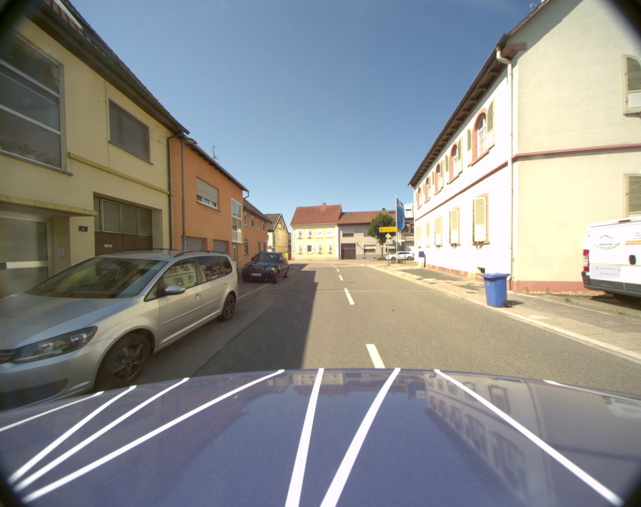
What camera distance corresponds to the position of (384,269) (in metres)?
20.7

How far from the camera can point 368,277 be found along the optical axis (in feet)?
50.4

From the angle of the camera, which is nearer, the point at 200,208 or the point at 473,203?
the point at 473,203

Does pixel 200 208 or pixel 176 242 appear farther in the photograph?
pixel 200 208

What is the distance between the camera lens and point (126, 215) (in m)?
8.97

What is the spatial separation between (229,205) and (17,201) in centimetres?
1101

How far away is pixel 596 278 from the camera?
6.18 m

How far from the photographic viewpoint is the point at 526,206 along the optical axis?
24.2 ft

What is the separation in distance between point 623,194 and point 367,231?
3649 centimetres

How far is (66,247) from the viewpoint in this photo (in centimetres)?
558

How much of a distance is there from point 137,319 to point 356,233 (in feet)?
138

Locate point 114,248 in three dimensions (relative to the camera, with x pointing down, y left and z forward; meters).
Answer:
(-0.25, 6.66, 7.24)

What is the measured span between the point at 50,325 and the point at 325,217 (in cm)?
4590

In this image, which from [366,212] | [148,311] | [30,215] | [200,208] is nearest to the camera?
[148,311]

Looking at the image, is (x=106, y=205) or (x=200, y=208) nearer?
(x=106, y=205)

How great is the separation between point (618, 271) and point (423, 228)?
571 inches

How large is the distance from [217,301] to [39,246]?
200 inches

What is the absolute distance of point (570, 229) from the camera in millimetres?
7178

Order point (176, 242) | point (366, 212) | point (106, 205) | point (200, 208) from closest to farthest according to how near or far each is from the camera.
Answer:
point (106, 205) → point (176, 242) → point (200, 208) → point (366, 212)

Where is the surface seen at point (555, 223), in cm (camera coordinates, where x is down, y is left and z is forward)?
(-104, -753, 725)

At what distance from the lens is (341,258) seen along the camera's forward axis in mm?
44312

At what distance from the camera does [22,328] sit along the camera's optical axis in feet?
7.69

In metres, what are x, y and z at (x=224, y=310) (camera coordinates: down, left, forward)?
(1.25, 2.25, 5.19)
